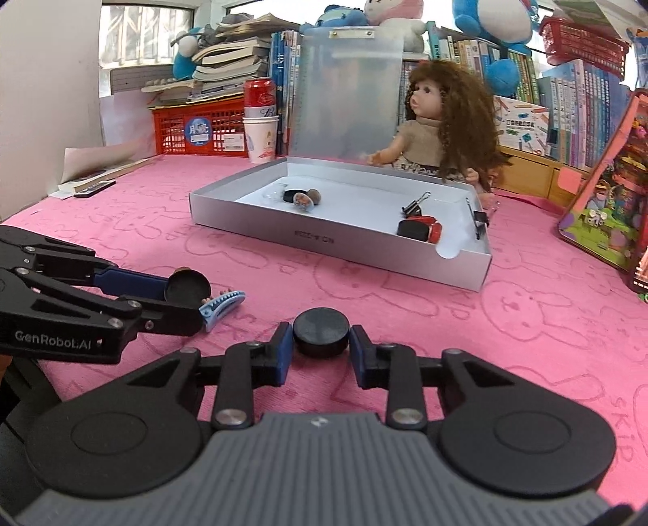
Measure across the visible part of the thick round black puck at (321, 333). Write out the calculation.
Physical size ~ 2.9 cm
Opposite edges: (321, 307), (321, 359)
Apparent size = 359 - 307 = 52 px
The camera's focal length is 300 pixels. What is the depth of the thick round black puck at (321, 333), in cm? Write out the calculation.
Depth = focal length * physical size / apparent size = 300 * 2.9 / 52 = 16.7 cm
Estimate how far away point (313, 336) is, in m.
0.153
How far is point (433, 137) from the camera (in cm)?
44.0
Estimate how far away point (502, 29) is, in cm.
39.9
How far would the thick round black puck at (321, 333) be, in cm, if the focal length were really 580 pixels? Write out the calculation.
Depth = focal length * physical size / apparent size = 580 * 2.9 / 52 = 32.3 cm
